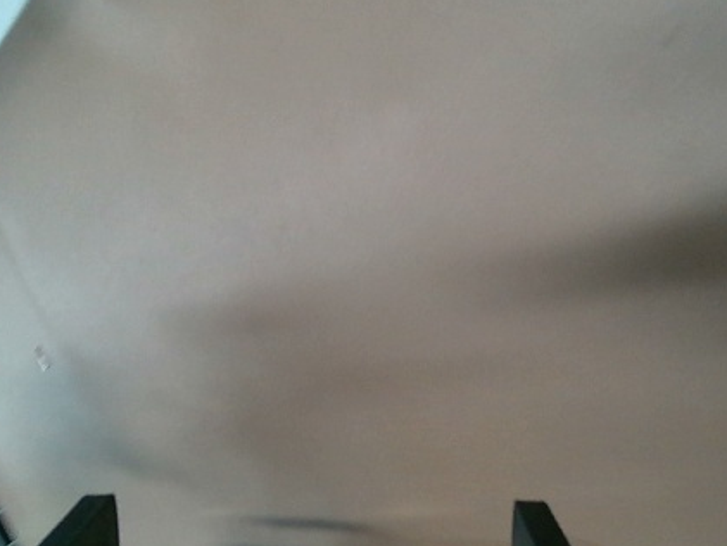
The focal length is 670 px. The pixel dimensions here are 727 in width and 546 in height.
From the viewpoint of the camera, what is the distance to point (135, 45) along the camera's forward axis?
1.487 feet

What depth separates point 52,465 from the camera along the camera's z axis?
961 mm

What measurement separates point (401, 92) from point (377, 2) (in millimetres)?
43

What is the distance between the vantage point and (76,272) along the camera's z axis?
25.82 inches

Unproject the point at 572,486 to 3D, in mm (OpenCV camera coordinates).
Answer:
(108, 110, 344)

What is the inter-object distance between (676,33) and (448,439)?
0.816 feet

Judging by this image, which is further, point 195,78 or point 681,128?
point 195,78

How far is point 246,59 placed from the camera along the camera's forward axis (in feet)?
1.265

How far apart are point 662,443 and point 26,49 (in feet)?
1.829

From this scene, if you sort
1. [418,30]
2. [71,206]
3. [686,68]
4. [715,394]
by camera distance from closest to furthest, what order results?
[686,68] < [715,394] < [418,30] < [71,206]

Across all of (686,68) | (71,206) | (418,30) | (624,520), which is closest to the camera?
(686,68)

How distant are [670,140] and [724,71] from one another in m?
0.030

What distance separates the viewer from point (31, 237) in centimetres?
70.1

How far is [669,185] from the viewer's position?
25.7cm

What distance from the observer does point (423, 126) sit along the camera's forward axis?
1.054 feet

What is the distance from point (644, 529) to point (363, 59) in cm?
26.9

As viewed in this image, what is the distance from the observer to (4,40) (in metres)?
0.578

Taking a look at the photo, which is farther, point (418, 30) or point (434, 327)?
point (434, 327)

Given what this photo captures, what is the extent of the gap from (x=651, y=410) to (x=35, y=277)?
25.99 inches

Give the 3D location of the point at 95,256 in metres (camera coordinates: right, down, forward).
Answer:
(-0.246, -0.015, 0.613)

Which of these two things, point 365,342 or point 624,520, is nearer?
point 624,520

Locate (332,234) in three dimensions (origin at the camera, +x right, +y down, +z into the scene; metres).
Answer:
(-0.018, -0.023, 0.392)

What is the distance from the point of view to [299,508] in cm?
53.8
